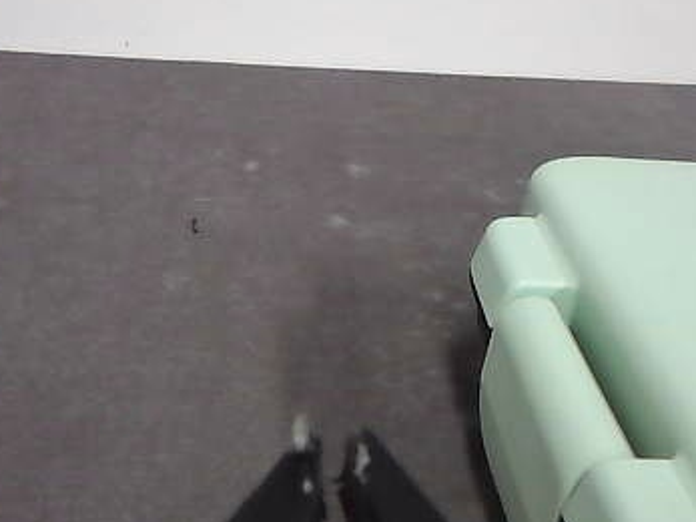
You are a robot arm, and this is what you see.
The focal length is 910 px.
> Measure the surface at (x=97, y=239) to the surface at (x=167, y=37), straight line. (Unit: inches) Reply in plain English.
Going straight from the surface at (x=97, y=239) to the surface at (x=167, y=37) covers 11.7 inches.
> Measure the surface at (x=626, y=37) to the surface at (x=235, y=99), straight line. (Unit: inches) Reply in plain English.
Going straight from the surface at (x=626, y=37) to the surface at (x=235, y=99) covers 12.6 inches.
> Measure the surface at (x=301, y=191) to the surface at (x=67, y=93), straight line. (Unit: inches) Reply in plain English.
Going straight from the surface at (x=301, y=191) to the surface at (x=67, y=93) covers 8.3 inches.
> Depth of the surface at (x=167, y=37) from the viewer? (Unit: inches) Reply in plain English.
The estimated depth of the surface at (x=167, y=37) from the camera is 27.3 inches.
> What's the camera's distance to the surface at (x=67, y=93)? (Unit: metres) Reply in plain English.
The distance between the lens and the surface at (x=67, y=93) is 0.621 metres.
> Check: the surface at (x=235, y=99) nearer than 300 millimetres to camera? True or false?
false
